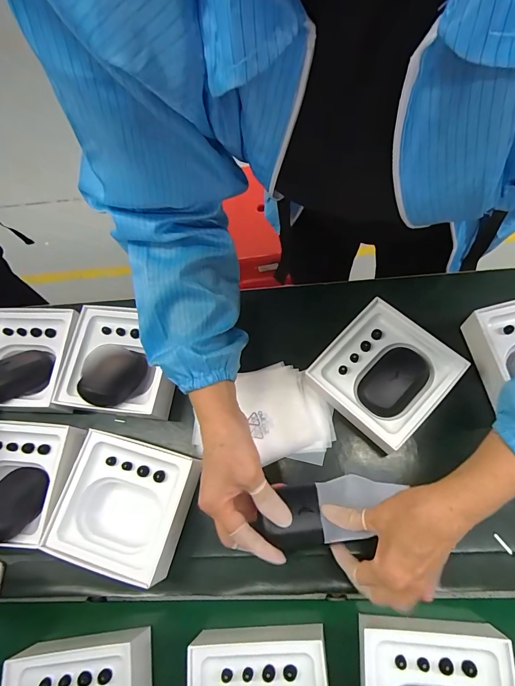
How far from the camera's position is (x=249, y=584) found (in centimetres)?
37.5

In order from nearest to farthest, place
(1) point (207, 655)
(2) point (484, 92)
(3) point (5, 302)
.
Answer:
(2) point (484, 92)
(1) point (207, 655)
(3) point (5, 302)

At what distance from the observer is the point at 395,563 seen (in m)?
0.271

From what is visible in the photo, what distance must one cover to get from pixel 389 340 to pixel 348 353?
0.052m

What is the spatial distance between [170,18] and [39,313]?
1.459 ft

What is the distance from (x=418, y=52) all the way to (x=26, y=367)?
0.512 meters

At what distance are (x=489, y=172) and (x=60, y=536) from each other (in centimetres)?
50.8

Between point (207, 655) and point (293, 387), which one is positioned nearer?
point (207, 655)

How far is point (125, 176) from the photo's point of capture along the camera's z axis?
11.74 inches

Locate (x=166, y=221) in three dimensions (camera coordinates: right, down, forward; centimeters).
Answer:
(-8.2, -11.0, 34.8)

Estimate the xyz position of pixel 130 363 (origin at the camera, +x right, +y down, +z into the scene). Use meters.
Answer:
(-0.158, 0.028, 0.464)

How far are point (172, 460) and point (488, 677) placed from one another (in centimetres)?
37.2

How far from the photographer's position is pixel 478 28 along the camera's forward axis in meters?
0.133

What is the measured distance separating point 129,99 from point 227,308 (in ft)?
0.600

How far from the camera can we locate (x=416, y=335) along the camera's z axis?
0.417 meters

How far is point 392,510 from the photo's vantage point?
0.950ft

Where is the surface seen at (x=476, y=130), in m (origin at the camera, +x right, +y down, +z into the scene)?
(0.119, -0.113, 0.193)

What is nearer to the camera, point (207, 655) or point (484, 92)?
point (484, 92)

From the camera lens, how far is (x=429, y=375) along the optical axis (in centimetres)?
40.1

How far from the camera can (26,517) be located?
0.412 metres

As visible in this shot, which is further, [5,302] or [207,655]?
[5,302]

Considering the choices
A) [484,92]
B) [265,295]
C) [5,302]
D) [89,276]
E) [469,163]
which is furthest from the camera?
[89,276]

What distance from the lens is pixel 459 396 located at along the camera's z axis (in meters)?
0.430
